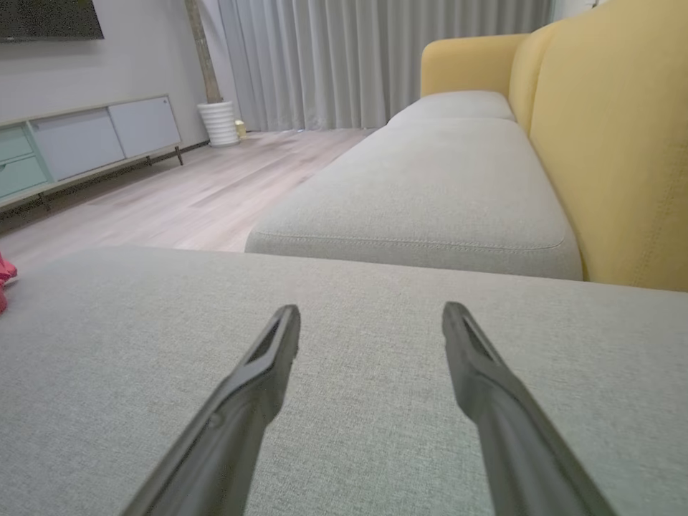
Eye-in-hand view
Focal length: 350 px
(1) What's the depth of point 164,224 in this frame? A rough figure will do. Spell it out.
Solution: one hundred seventy-one centimetres
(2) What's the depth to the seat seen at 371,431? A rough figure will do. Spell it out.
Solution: twenty centimetres
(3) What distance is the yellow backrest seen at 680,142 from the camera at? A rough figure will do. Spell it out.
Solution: thirty-five centimetres
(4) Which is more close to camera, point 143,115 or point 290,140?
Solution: point 143,115
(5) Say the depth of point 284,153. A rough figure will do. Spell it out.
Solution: two hundred ninety-one centimetres
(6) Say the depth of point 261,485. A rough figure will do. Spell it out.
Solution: eighteen centimetres
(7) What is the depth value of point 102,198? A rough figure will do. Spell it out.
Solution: two hundred twenty-four centimetres
